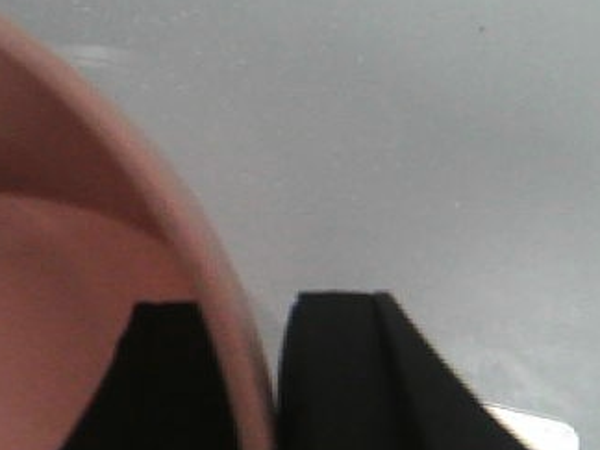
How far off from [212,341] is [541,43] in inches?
3.95

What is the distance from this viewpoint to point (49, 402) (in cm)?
16.2

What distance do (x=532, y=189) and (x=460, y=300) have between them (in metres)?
0.025

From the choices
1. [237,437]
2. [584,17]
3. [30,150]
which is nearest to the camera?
[237,437]

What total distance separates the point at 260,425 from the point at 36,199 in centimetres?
7.9

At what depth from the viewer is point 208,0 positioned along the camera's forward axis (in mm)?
174

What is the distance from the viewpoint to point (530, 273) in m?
0.179

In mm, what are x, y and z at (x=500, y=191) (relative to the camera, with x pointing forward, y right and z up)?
(177, 38, 7)

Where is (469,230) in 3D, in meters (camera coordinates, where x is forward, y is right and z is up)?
(0.178, 0.032, -0.001)

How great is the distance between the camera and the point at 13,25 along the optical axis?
173 mm

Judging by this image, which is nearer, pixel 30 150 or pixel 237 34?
pixel 30 150

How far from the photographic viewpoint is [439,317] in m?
0.180

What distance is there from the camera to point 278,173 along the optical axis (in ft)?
0.582

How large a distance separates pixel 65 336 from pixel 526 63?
9.9 cm

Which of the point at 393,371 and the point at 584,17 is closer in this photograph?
the point at 393,371

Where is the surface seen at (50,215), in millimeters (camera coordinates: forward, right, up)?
(160, -44, 2)

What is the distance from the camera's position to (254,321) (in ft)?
0.583

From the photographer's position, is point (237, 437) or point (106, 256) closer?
point (237, 437)

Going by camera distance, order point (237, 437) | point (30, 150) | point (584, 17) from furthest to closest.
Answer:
point (584, 17)
point (30, 150)
point (237, 437)

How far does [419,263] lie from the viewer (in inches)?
7.04

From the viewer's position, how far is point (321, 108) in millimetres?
176

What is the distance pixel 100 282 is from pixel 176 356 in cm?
6.2
